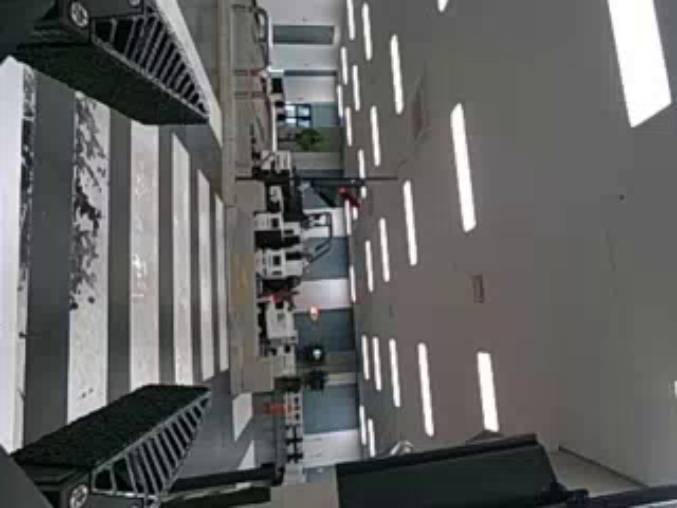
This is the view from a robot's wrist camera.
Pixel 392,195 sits 8.09 metres from the camera.
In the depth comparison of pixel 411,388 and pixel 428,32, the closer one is pixel 428,32.
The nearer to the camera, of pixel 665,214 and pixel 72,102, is pixel 665,214.
